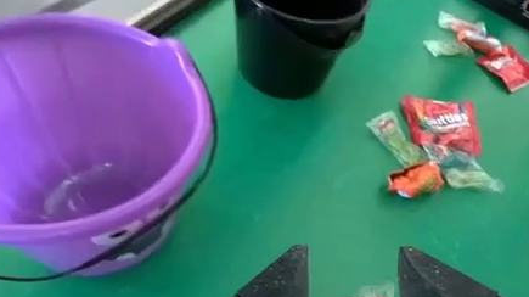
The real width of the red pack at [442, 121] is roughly 9 cm.
